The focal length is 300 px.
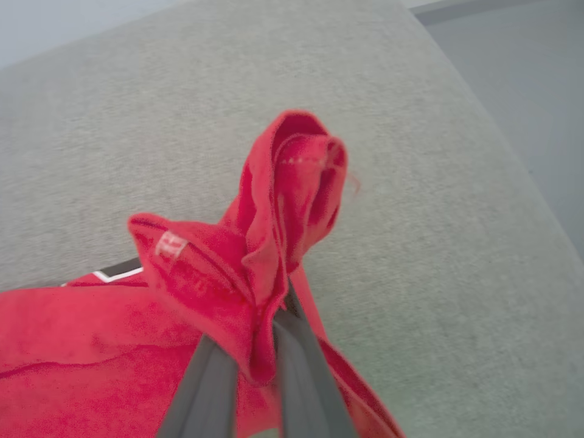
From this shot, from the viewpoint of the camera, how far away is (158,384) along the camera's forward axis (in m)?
0.14

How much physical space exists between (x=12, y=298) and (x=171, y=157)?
127mm

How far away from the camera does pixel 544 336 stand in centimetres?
16.3

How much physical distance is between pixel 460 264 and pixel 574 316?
59 mm

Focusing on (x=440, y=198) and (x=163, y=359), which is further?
(x=440, y=198)

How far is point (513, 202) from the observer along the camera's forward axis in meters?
0.19

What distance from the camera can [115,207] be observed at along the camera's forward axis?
0.623 feet

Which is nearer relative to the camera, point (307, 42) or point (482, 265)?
point (482, 265)

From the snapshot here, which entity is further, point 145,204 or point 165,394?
point 145,204

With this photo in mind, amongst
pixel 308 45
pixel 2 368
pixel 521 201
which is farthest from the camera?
pixel 308 45

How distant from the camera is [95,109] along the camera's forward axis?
0.23 meters

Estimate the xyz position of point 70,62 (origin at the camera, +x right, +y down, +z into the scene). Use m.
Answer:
(-0.211, -0.150, 0.259)

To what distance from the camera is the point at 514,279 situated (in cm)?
17.4

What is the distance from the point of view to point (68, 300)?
0.487ft

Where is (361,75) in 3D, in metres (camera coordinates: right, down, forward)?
(0.052, -0.111, 0.239)

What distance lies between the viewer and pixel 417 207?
192mm

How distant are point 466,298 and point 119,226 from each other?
20.8cm

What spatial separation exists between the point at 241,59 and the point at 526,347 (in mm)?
269

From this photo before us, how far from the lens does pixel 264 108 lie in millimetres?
224

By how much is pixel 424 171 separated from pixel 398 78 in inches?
3.29

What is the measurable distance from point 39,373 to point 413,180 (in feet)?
0.79

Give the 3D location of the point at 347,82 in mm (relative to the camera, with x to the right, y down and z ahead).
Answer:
(41, -104, 236)

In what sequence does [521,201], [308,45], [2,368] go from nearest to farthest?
[2,368]
[521,201]
[308,45]
